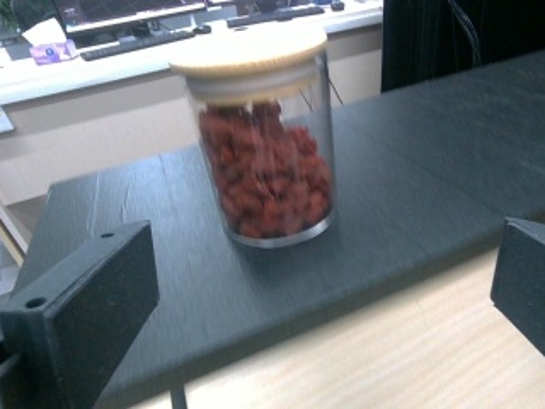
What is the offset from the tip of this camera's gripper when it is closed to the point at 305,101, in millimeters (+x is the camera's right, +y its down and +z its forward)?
(1, -61, 78)

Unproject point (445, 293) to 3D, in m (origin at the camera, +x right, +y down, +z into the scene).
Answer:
(0.206, 0.107, 0.427)

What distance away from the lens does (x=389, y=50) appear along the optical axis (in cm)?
138.2

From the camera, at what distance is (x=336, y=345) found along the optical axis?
393 mm

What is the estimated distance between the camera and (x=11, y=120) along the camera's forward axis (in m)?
1.432

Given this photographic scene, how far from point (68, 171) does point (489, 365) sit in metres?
1.655

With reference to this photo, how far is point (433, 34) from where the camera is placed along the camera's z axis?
1.267m

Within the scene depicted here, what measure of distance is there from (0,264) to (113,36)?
1.181 m

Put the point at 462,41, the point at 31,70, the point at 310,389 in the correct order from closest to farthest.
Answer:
the point at 310,389, the point at 462,41, the point at 31,70

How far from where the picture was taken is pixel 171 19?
1.826 metres

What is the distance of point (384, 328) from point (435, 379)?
7.3 centimetres

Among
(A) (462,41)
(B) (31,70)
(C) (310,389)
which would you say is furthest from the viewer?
(B) (31,70)

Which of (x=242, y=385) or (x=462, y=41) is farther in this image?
(x=462, y=41)

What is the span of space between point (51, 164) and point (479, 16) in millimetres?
1694

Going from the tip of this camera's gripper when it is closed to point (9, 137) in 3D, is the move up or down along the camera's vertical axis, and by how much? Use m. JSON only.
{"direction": "up", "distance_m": 0.264}

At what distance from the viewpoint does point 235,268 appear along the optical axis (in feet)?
0.680

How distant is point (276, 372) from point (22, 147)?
1.529 meters

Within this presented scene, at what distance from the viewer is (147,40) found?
167.5cm

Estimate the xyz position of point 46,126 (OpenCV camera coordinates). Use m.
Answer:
(-0.875, -0.302, 1.485)

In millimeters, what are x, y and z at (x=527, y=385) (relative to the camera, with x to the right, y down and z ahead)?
(234, 167, 322)

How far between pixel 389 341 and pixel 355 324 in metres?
0.042

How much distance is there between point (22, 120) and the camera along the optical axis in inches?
56.95

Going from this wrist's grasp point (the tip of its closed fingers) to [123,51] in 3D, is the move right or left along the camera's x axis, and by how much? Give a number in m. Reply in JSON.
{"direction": "left", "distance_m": 0.642}

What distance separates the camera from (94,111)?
59.56 inches

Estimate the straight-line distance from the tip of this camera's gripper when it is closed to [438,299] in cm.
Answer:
37.3

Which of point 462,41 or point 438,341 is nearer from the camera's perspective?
point 438,341

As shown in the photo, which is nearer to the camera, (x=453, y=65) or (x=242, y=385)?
(x=242, y=385)
